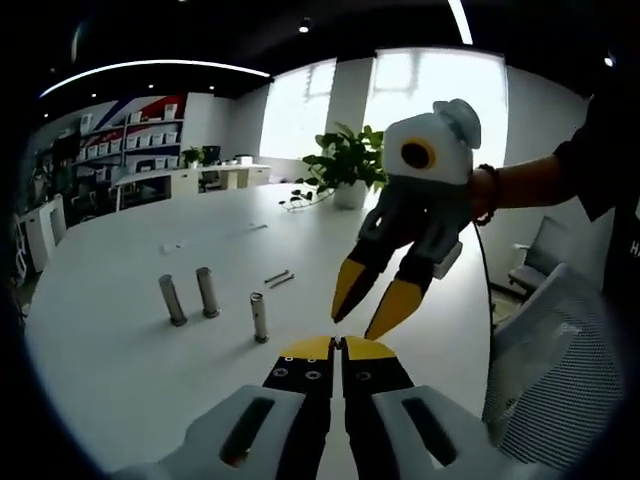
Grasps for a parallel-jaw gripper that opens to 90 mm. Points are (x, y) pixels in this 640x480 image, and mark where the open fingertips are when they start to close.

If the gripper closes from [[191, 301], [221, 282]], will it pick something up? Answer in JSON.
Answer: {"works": true}

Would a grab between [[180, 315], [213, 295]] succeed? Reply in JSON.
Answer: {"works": false, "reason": "finger_hits_object"}

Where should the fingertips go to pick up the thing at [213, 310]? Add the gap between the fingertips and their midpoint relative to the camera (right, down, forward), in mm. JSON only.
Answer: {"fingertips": [[192, 294], [222, 288]], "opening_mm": 41, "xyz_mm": [-156, 61, 225]}

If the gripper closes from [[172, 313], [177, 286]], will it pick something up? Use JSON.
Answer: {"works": true}

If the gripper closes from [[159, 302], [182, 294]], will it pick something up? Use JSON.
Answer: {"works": true}

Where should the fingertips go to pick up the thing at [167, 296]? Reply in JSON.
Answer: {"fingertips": [[157, 304], [185, 295]]}

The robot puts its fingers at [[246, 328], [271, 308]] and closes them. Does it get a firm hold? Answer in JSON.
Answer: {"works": true}

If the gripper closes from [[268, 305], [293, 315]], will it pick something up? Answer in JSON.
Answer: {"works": false, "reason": "slips"}

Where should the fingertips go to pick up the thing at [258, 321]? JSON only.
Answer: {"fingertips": [[243, 319], [275, 316]]}

